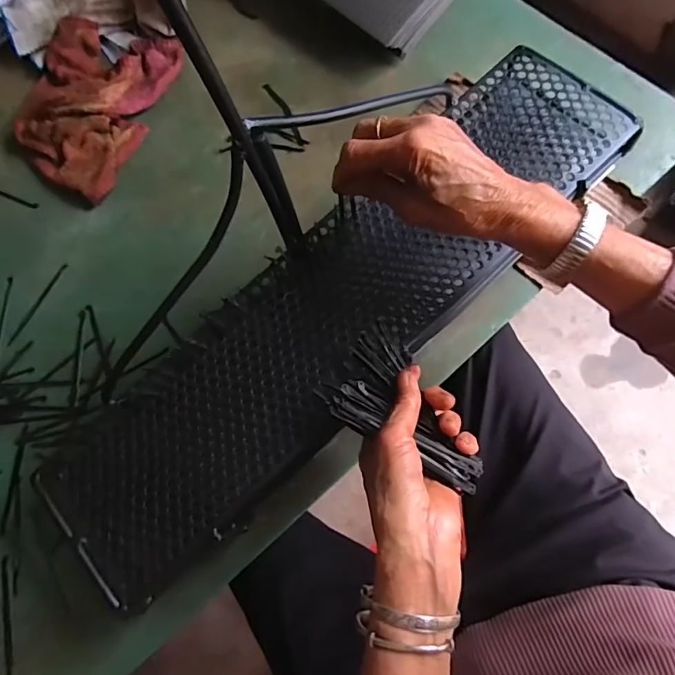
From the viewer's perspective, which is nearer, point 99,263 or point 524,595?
point 524,595

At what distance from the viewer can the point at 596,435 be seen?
39.93 inches

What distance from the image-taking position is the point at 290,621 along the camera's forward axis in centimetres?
48.9

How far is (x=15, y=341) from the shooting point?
527 mm

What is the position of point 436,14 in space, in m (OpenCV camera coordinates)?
(0.117, -0.381, 0.553)

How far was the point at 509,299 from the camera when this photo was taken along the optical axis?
1.546 feet

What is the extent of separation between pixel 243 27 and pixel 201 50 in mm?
459

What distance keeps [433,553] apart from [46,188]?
592mm

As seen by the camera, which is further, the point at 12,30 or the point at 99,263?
the point at 12,30

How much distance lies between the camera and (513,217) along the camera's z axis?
0.31m

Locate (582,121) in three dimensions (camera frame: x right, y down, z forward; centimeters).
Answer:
(22.7, -19.9, 43.3)

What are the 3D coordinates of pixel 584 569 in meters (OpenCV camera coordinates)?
(0.222, 0.208, 0.421)

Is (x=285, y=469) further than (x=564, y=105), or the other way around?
(x=564, y=105)

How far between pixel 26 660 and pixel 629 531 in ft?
1.87

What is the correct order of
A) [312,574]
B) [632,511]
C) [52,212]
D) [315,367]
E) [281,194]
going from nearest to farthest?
[281,194] < [315,367] < [632,511] < [312,574] < [52,212]

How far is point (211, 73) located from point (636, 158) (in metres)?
0.48

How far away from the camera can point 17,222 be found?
0.56 metres

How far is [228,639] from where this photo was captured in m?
0.91

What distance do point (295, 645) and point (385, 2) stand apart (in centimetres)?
72.1

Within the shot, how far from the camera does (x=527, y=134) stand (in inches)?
17.19

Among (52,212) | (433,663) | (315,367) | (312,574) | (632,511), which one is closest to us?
(433,663)

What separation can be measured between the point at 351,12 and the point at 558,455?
552 mm

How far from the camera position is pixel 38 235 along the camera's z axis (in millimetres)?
549
